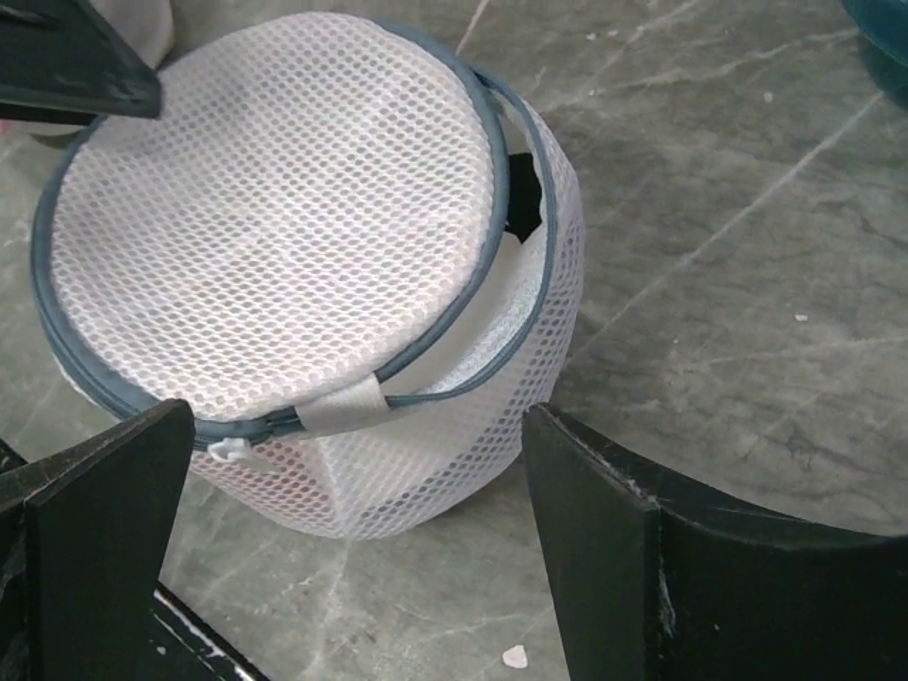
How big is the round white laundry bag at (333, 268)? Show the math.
True size ≈ 19.2 cm
Edge pixels: (97, 124), (546, 398)
Size in the image = sqrt((546 - 97)^2 + (398 - 124)^2) = 526 px
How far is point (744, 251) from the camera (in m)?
0.265
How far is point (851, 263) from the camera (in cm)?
24.9
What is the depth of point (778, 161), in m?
0.271
